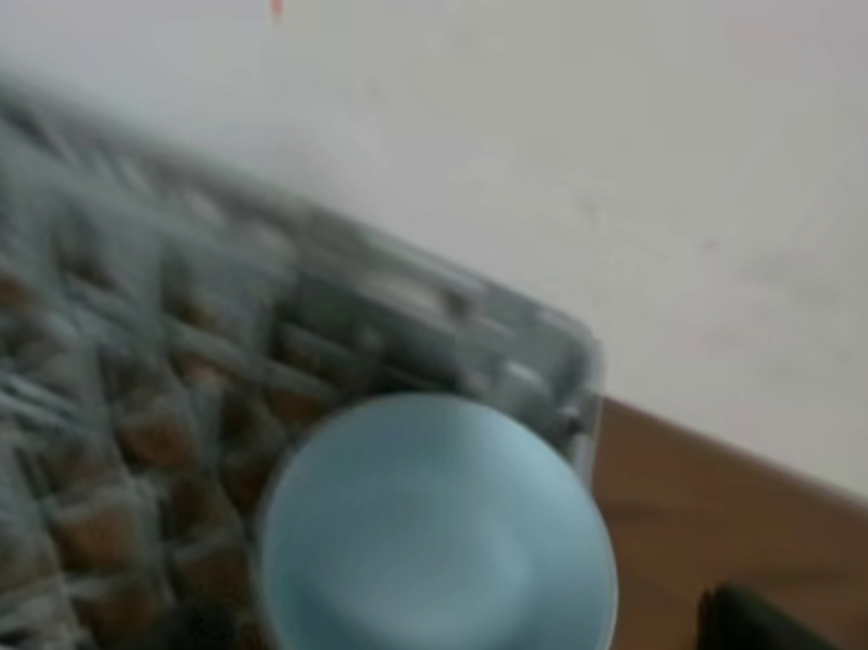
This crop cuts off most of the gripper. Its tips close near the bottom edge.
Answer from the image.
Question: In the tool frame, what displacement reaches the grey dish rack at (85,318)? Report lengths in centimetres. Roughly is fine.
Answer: Left 19 centimetres, then down 5 centimetres, then forward 26 centimetres

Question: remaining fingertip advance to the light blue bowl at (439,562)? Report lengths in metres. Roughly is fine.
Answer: ~0.13 metres

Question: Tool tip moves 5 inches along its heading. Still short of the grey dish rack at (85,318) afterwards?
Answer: Yes

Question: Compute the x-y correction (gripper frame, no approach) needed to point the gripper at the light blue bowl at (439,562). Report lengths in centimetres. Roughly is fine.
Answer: Left 1 centimetre, down 10 centimetres

